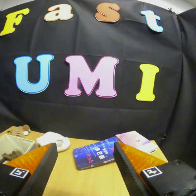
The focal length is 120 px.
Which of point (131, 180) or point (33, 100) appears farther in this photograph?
point (33, 100)

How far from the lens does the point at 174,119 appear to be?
867 mm

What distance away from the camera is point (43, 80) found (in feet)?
2.477

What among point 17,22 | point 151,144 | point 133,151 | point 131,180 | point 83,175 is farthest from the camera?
point 17,22

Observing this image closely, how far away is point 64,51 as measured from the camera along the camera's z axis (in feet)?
2.366

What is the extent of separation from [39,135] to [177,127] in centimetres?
113.2

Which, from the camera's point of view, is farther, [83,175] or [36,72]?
[36,72]

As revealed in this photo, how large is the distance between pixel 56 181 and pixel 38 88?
687 mm

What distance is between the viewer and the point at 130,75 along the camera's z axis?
0.785m

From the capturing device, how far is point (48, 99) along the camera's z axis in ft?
2.581

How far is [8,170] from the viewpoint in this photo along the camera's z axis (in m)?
0.054

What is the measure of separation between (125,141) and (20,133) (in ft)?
2.256

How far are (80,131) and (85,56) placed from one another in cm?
61.8

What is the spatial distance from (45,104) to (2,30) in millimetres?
937

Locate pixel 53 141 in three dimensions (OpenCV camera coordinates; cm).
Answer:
(-22.8, 26.0, 54.6)

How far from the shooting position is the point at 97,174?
447mm

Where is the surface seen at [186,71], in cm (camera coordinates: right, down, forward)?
(74.3, -25.1, 75.3)

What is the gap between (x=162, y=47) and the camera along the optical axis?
2.437 feet

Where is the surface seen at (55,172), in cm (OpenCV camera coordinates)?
(-19.3, 41.1, 42.5)

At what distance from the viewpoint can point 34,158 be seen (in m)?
0.092

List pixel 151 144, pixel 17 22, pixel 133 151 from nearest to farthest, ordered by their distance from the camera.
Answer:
pixel 133 151, pixel 151 144, pixel 17 22

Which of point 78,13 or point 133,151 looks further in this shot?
point 78,13

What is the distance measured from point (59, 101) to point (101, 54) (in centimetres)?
47.2
